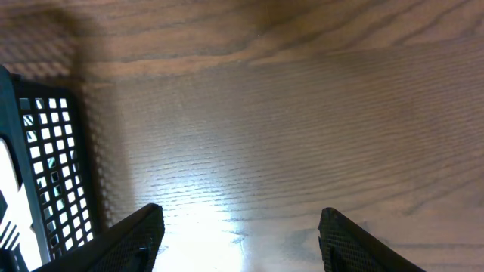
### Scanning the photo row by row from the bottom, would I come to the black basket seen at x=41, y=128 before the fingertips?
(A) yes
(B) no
B

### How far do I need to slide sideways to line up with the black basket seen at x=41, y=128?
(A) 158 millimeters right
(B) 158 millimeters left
B

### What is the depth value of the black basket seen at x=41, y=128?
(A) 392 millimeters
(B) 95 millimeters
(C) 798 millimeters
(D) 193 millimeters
D

